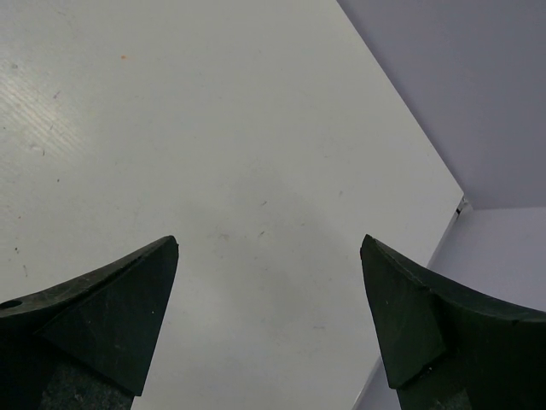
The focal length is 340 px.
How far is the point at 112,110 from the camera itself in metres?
0.330

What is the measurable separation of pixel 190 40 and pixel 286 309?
335mm

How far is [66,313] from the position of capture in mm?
74

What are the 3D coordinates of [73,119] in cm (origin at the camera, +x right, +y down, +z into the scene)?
(-19.4, -7.9, 31.3)

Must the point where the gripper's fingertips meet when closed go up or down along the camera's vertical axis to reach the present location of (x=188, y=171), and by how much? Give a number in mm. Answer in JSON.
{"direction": "up", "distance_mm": 53}

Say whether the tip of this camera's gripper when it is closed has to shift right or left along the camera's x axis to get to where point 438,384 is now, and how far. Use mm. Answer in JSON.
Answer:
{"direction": "right", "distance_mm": 43}

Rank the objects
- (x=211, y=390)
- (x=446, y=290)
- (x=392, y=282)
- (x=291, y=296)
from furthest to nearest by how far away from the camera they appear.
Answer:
(x=291, y=296), (x=211, y=390), (x=392, y=282), (x=446, y=290)

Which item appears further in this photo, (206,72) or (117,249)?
(206,72)

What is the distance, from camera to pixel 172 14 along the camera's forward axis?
0.362 meters

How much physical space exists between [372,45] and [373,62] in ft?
0.079

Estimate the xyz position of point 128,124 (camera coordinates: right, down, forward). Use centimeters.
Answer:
(-15.2, -8.0, 33.6)

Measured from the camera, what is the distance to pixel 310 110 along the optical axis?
0.448 meters

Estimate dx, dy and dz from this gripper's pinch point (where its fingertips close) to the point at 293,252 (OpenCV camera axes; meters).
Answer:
(0.024, 0.044, 0.278)

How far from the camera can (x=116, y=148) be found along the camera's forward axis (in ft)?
1.083

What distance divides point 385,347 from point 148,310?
0.084 metres

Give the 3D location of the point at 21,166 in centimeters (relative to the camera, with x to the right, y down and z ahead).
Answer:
(-22.7, -3.3, 29.2)

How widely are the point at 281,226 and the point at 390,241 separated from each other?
19.5 centimetres

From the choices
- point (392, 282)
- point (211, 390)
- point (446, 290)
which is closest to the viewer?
point (446, 290)

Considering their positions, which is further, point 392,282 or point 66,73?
point 66,73

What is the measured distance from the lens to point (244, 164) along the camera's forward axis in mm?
398

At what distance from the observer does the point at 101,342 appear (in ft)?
0.289

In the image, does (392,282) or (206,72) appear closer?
(392,282)

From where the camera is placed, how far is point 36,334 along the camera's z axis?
2.55 inches

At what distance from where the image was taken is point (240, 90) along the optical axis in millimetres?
399

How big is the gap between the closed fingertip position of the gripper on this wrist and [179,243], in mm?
232

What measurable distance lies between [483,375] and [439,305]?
18 mm

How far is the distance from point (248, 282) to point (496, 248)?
16.94 inches
